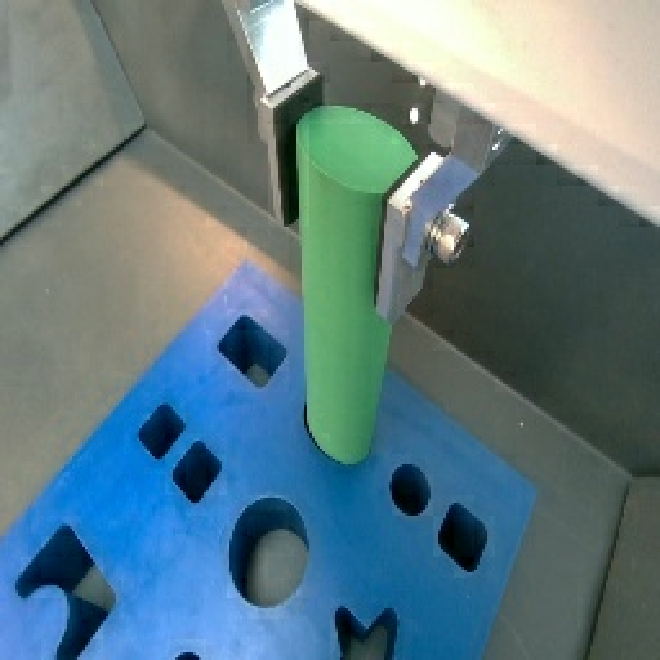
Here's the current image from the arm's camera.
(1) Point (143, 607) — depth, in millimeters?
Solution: 205 mm
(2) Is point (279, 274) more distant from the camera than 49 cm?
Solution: no
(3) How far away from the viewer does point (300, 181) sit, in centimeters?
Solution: 13.4 cm
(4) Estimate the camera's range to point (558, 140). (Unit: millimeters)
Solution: 70 mm
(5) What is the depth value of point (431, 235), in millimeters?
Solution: 112 mm
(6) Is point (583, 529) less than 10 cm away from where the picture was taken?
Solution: no
